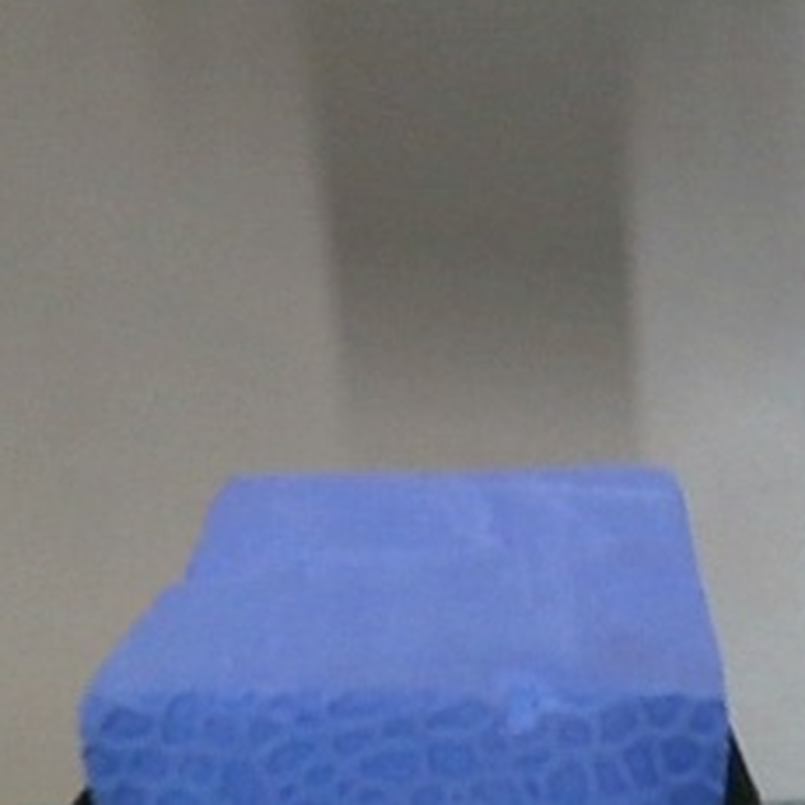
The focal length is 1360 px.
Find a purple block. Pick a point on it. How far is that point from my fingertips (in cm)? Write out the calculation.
Where the fingertips would meet: at (439, 729), depth ≈ 16.4 cm
Purple block: at (407, 740), depth ≈ 11.3 cm
Forward = object depth - fingertip depth = 11.3 - 16.4 = -5.1 cm
Right of the fingertips ≈ 0.1 cm
Down from the fingertips ≈ -1.7 cm
Straight-line distance = √(forward² + right² + down²) = √((-5.1)² + 0.1² + (-1.7)²) = 5.4 cm
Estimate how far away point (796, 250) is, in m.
0.27
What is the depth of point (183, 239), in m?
0.29
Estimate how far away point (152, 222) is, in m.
0.29
